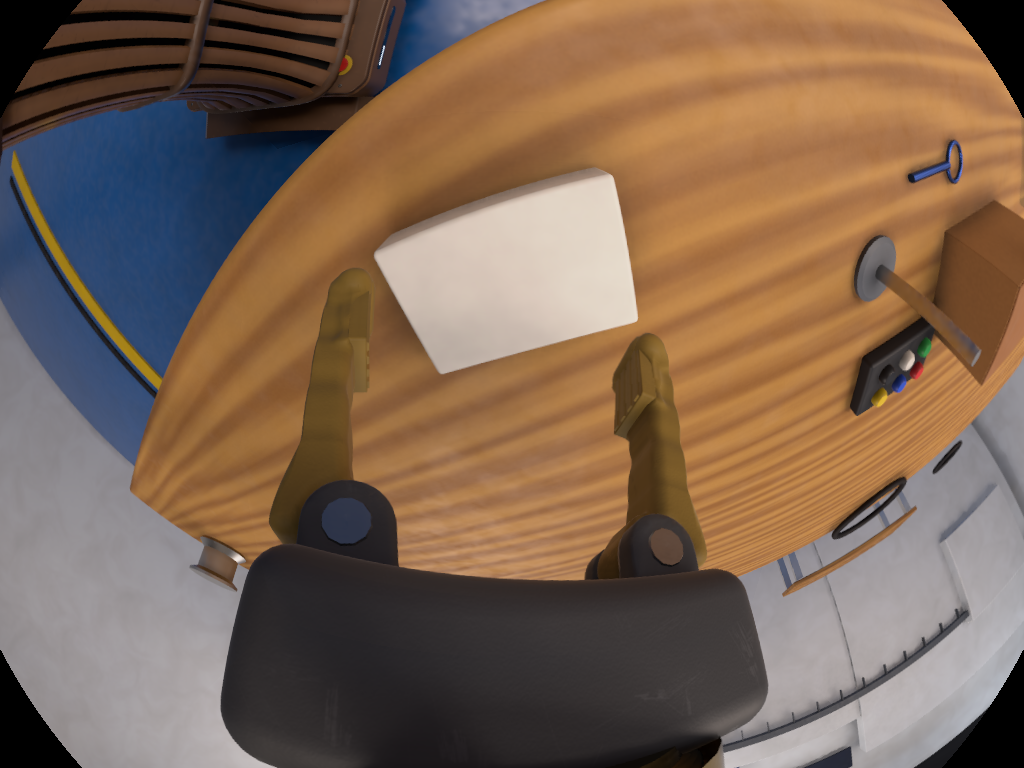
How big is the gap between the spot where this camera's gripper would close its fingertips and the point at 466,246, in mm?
60

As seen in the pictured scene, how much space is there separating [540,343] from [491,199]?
8.8cm

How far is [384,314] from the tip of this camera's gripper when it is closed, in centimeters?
13.0

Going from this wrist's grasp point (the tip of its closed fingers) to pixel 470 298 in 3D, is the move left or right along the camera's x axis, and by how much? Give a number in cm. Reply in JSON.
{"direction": "left", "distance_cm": 2.0}

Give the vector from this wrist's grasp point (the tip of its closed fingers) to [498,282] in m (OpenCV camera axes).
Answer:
(-0.004, -0.032, 0.045)

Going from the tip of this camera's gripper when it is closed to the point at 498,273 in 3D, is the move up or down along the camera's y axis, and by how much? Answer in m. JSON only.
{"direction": "up", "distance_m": 0.036}

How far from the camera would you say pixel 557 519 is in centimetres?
43.1

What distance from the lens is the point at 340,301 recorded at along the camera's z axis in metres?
0.101

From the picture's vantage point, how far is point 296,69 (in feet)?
1.198

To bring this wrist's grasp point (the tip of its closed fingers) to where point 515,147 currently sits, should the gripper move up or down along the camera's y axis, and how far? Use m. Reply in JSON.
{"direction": "up", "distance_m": 0.107}

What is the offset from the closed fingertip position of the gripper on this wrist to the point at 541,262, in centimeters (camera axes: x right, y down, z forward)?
(1.8, -4.1, 3.8)

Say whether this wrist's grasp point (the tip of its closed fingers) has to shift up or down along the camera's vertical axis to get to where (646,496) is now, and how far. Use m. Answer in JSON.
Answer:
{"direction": "down", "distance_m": 0.052}

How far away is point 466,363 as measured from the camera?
0.215 m

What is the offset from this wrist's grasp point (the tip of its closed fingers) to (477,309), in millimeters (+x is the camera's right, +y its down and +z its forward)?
(-16, -19, 56)

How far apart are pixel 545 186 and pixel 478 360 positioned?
11.0cm

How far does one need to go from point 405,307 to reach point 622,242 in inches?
4.86

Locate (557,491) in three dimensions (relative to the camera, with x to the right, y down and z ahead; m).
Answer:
(0.052, 0.123, 0.382)

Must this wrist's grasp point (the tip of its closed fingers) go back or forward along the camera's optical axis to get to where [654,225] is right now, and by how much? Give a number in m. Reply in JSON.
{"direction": "forward", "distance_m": 0.055}

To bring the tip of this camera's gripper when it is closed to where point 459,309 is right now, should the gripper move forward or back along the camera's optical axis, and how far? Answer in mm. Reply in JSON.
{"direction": "forward", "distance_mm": 55}

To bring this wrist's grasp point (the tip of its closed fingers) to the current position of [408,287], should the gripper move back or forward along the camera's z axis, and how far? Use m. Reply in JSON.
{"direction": "forward", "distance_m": 0.045}
